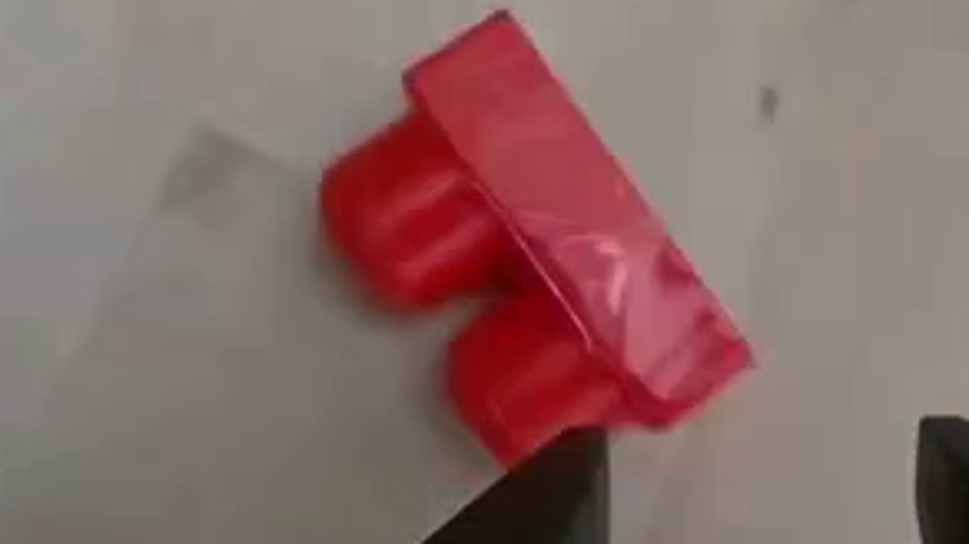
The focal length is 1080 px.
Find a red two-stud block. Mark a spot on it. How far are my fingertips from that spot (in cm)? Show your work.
Where the fingertips would meet: pixel (749, 462), depth ≈ 10.9 cm
Red two-stud block: pixel (482, 204), depth ≈ 15.3 cm
Forward = object depth − fingertip depth = 15.3 − 10.9 = 4.4 cm
Right of the fingertips ≈ -3.4 cm
Down from the fingertips ≈ -2.9 cm
Distance = √(forward² + right² + down²) = √(4.4² + (-3.4)² + (-2.9)²) = 6.3 cm
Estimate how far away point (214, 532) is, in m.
0.160
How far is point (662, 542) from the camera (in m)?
0.181
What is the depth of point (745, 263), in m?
0.193
